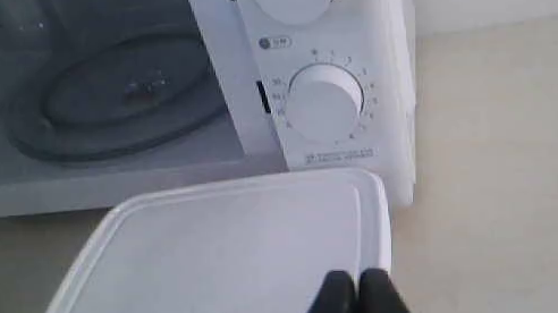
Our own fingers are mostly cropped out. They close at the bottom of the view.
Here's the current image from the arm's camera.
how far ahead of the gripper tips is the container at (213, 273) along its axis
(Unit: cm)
17 cm
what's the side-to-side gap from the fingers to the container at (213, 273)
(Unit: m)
left 0.08 m
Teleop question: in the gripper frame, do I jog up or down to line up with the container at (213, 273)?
down
